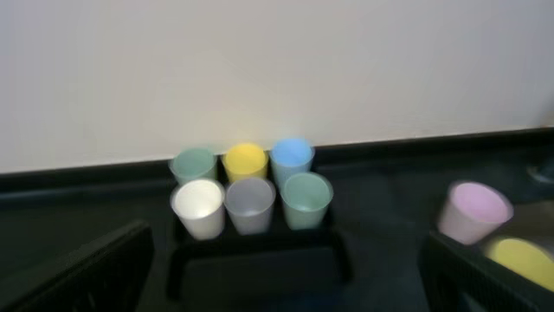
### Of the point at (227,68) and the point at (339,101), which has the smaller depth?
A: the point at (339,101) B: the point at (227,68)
B

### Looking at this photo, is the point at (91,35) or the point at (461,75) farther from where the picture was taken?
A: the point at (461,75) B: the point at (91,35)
A

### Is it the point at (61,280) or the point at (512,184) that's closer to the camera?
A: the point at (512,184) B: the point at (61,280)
B

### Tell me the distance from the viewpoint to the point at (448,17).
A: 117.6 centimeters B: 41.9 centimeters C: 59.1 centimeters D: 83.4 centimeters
B

